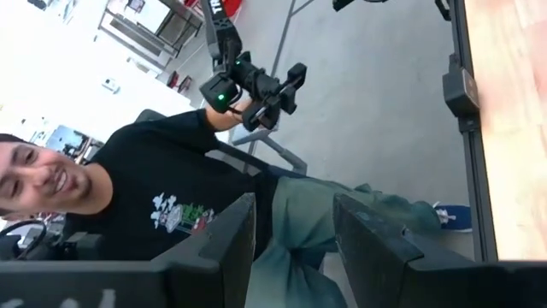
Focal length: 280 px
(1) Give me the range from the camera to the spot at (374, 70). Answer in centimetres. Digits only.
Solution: 183.3
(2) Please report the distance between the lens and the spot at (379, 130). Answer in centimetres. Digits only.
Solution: 157.3
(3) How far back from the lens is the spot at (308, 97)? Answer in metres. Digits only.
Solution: 2.289
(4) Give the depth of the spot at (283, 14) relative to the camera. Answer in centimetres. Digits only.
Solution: 358.5
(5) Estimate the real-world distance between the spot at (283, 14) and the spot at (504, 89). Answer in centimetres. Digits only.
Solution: 367.6
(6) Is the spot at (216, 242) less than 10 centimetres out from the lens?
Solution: yes
